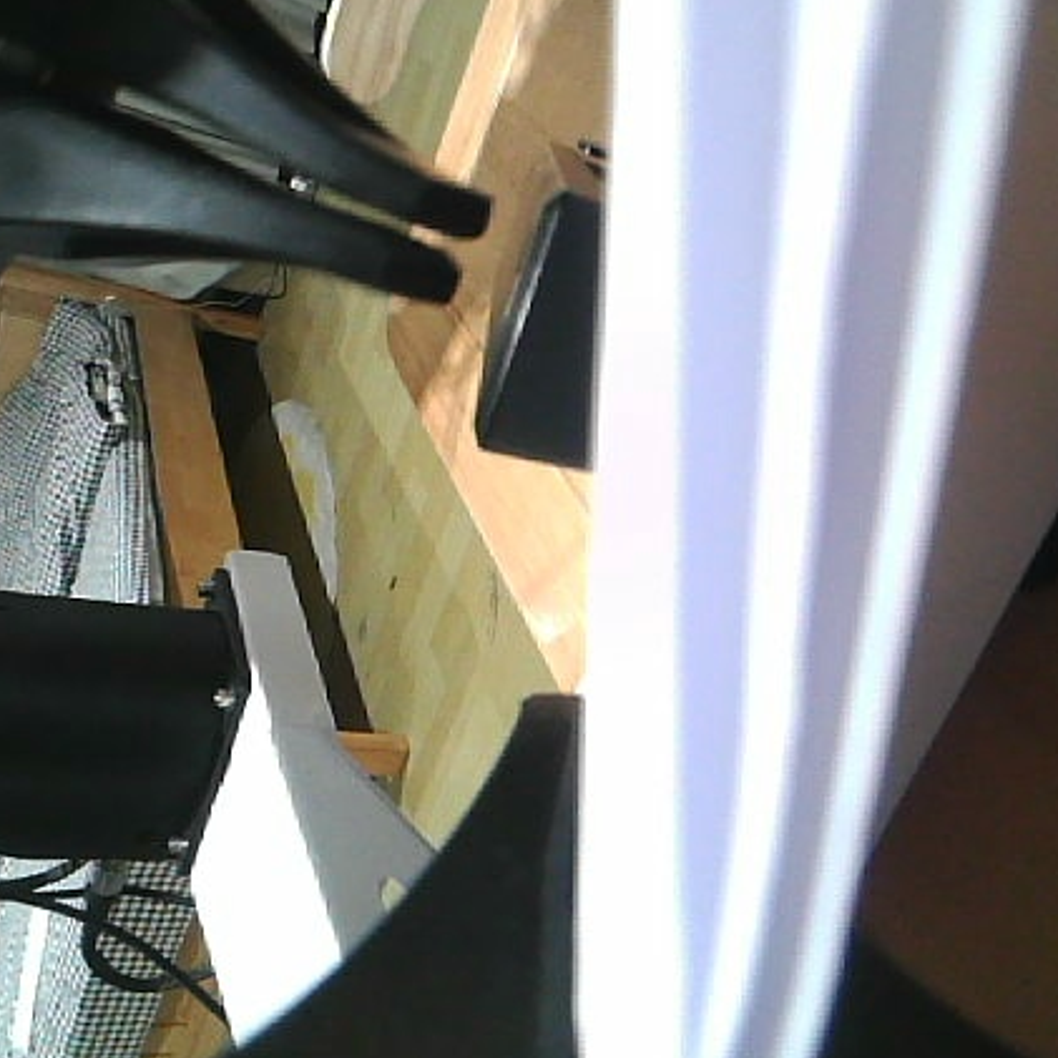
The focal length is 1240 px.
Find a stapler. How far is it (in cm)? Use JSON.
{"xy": [544, 338], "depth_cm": 13.4}
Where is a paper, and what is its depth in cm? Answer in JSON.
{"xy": [795, 413], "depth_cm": 5.9}
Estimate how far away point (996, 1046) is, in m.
0.066
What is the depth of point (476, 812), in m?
0.091
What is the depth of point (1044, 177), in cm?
12.1
